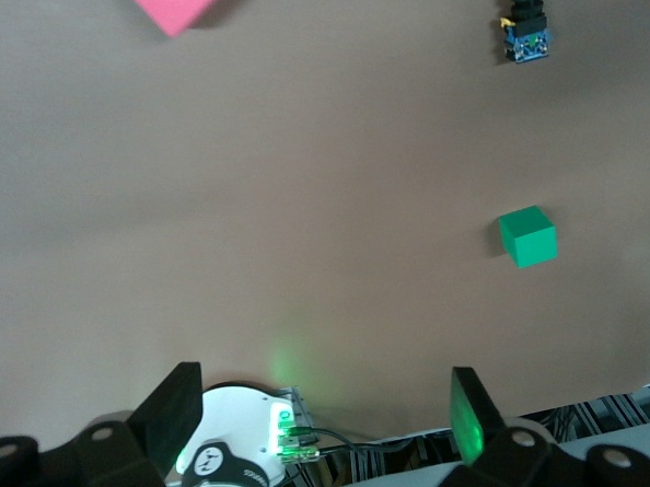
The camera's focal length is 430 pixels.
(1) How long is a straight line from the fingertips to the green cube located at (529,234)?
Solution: 40.0 centimeters
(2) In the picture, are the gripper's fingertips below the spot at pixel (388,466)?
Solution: no
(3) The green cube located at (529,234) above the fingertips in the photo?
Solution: yes
